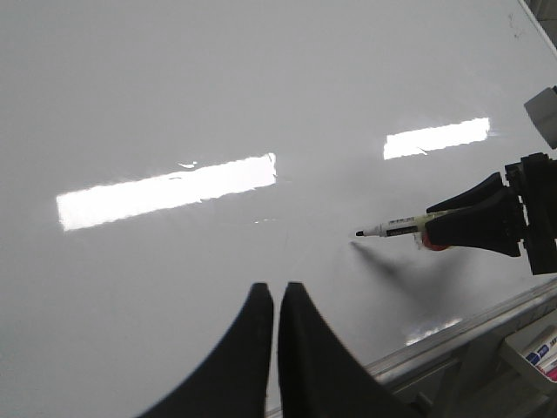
Of the surface at [166, 71] and the surface at [22, 321], the one nearer the lens is the surface at [22, 321].
The surface at [496, 224] is at a depth of 34.7 centimetres.
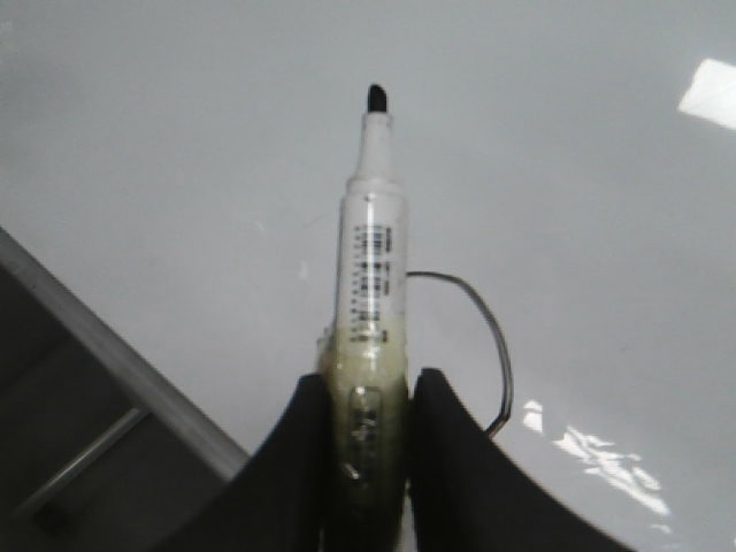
Of the surface at [419, 81] and the surface at [398, 503], the one nearer the lens is the surface at [398, 503].
The surface at [470, 330] is at a depth of 25.5 centimetres.
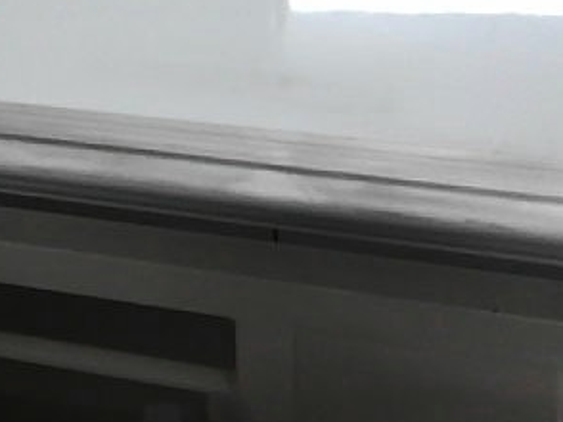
Of the surface at [261, 373] and the surface at [431, 77], the one nearer the lens is the surface at [431, 77].
The surface at [196, 225] is at a depth of 23.6 centimetres.
